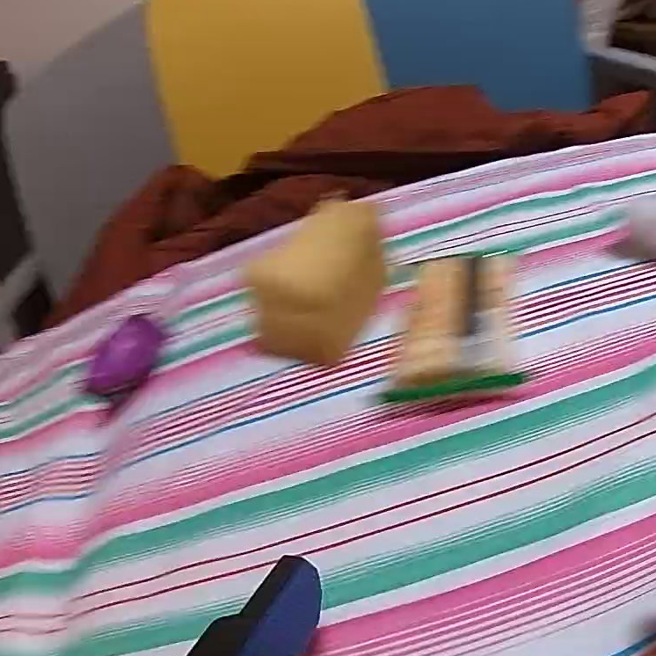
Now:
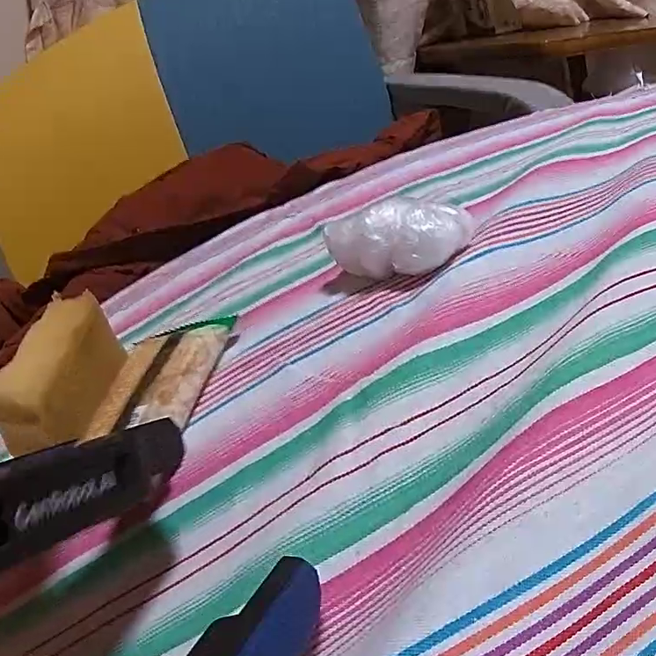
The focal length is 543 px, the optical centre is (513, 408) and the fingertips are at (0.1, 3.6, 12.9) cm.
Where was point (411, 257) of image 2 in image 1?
out of view
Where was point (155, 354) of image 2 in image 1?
[457, 272]
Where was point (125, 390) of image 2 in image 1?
[443, 298]
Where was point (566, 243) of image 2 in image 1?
out of view
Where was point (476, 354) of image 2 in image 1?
out of view
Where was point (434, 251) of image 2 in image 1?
out of view
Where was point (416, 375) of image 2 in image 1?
out of view
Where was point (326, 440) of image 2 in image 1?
out of view
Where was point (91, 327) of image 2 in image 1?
[372, 233]
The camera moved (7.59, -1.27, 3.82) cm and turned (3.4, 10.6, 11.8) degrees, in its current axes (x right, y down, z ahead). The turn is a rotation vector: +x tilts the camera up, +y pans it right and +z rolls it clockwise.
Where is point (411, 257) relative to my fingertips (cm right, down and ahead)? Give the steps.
Same point in image 1: out of view, so can't triangulate
Depth: about 23.1 cm
Right of the camera: about -4.5 cm
Down from the camera: about -6.7 cm
Offset = (right, down, depth) - fingertips = (-4.5, -6.7, 23.1) - (0.1, 3.6, 12.9) = (-4.6, -10.3, 10.2) cm
Would closing now pinch that exact spot? no
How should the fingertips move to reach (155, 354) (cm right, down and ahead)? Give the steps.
Same point in image 1: (457, 272)
Lens distortion: too large to triangulate
Depth: about 20.4 cm
Right of the camera: about -16.1 cm
Down from the camera: about -2.4 cm
Offset = (right, down, depth) - fingertips = (-16.1, -2.4, 20.4) - (0.1, 3.6, 12.9) = (-16.2, -6.0, 7.5) cm
Would closing now pinch that exact spot? no
